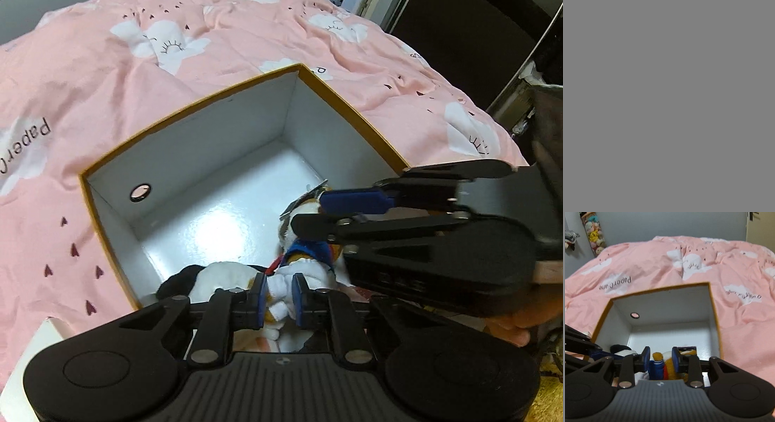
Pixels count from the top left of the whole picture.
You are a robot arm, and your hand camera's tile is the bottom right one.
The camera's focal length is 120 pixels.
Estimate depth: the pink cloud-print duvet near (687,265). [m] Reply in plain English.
Measured from the camera, the pink cloud-print duvet near (687,265) is 0.464 m away.

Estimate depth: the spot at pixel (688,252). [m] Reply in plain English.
Measured from the camera, the spot at pixel (688,252) is 0.500 m away.

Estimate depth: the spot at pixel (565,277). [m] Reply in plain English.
Measured from the camera, the spot at pixel (565,277) is 1.047 m away.

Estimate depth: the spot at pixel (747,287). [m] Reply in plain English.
Measured from the camera, the spot at pixel (747,287) is 0.367 m away.

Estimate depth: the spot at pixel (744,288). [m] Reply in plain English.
Measured from the camera, the spot at pixel (744,288) is 0.363 m away.

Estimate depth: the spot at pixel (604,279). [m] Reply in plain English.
Measured from the camera, the spot at pixel (604,279) is 0.468 m away.

